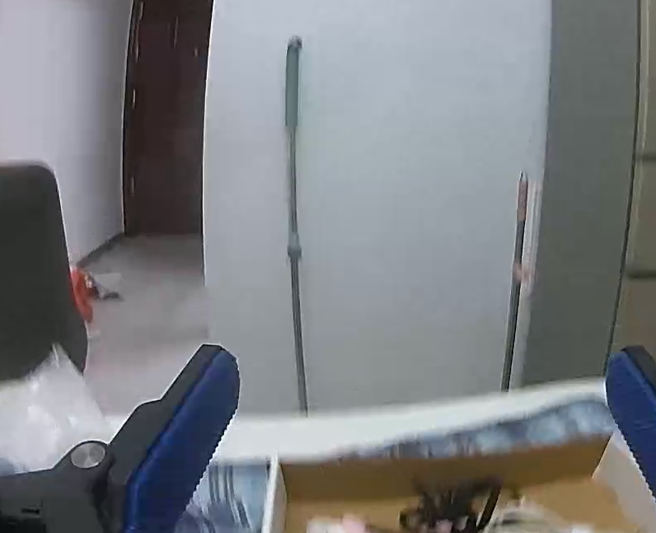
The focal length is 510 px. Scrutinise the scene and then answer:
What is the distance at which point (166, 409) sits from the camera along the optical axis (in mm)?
97

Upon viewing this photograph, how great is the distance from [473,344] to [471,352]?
1.09 inches

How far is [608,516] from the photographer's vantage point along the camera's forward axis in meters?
0.28

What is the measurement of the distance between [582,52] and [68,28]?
2887mm

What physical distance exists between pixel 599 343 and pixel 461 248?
490 mm

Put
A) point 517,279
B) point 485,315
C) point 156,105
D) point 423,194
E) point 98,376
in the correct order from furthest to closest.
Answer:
point 156,105, point 98,376, point 485,315, point 423,194, point 517,279

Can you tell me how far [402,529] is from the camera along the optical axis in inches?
11.03

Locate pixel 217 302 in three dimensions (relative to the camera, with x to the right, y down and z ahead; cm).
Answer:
(-31.3, 10.5, 141.3)

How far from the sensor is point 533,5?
1213 millimetres

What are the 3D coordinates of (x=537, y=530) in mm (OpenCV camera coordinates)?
(115, 162, 253)

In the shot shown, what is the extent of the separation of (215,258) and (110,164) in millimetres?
2773

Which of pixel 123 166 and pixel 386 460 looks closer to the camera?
pixel 386 460

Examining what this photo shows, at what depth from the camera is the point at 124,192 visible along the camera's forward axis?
392.4 centimetres

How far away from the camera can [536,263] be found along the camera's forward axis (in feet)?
4.62

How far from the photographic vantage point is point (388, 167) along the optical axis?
1.33 metres

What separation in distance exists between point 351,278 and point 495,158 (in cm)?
52.6

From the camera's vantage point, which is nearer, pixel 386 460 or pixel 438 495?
pixel 438 495

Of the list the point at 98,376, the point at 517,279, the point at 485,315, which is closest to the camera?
the point at 517,279

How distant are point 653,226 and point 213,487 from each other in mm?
972

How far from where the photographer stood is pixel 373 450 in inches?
15.26

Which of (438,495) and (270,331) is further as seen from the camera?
(270,331)

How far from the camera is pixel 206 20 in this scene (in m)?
3.55

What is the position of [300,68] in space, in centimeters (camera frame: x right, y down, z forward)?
(-8.5, -51.1, 125.7)
